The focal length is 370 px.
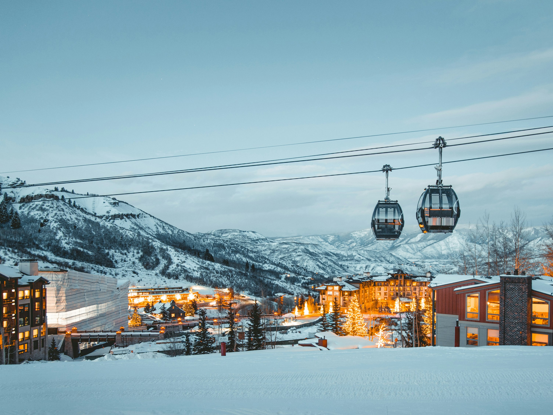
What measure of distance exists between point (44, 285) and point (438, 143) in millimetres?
44002

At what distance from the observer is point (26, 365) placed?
11.4 meters

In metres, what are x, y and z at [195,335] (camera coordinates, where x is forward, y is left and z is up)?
(33.91, 7.29, -11.59)

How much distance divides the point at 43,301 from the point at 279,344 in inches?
980

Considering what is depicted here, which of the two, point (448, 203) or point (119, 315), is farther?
point (119, 315)

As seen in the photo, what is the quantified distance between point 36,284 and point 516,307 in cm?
4121

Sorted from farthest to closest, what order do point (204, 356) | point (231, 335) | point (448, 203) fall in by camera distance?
point (231, 335), point (204, 356), point (448, 203)

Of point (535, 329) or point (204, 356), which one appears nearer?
point (204, 356)

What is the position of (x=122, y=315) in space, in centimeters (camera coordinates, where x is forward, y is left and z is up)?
(5752, 2337, -1643)

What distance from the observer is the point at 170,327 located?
52004 millimetres

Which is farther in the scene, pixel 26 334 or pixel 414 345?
pixel 26 334

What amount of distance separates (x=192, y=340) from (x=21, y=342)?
1562 centimetres

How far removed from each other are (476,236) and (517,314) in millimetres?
30067

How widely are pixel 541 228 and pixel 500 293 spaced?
718 inches

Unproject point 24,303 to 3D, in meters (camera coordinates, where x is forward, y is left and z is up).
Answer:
(36.30, 23.89, -9.11)

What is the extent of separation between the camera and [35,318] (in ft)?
124

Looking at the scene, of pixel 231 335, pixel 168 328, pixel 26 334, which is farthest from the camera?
pixel 168 328

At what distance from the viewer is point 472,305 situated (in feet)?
63.1

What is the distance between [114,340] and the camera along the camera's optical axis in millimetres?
45538

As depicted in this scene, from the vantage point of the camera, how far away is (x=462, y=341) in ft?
63.9

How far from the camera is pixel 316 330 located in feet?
172

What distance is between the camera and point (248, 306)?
79423 millimetres

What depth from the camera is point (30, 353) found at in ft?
121
